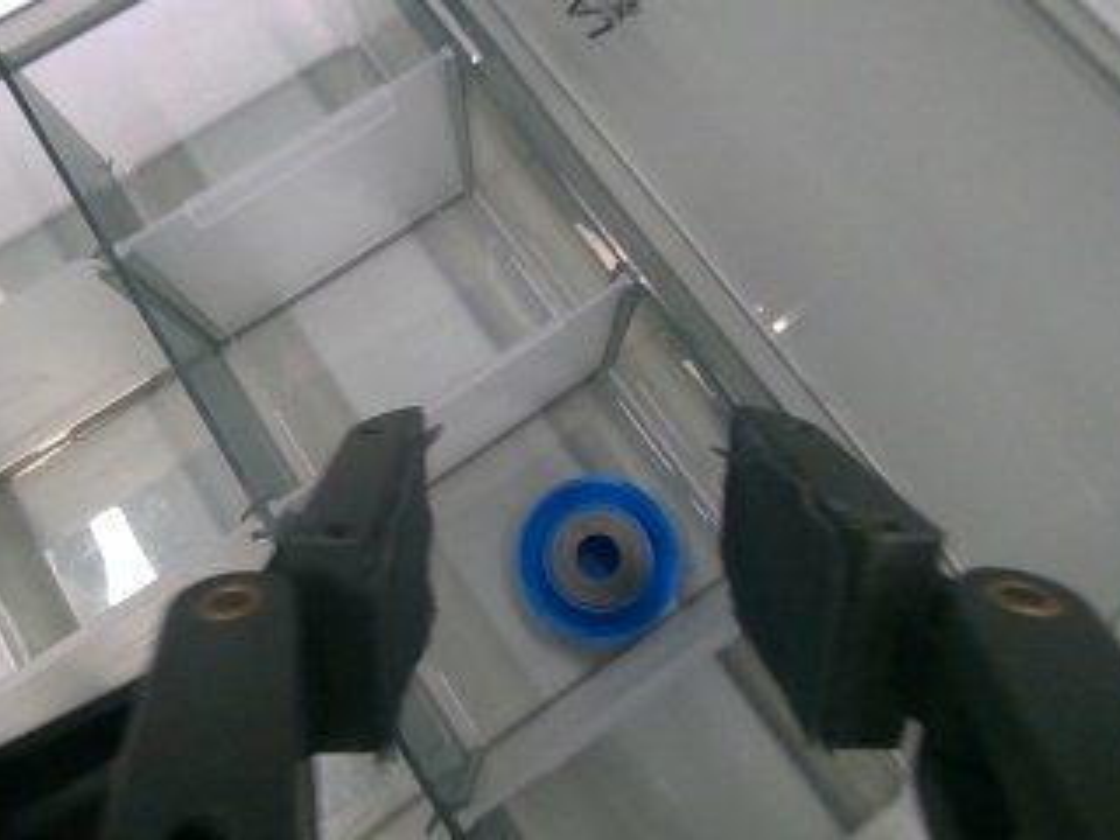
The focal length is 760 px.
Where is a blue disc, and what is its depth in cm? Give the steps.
Pixel: (586, 498)
Opposite edges: (598, 477), (598, 638)
Span in pixels = 638 − 477 = 161 px
Physical span ≈ 2.9 cm
Depth = focal length × physical span ÷ span in pixels = 760 × 2.9 ÷ 161 = 13.7 cm
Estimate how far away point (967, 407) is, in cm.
14.6
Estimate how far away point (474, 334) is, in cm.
15.6
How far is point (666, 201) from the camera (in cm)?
15.6
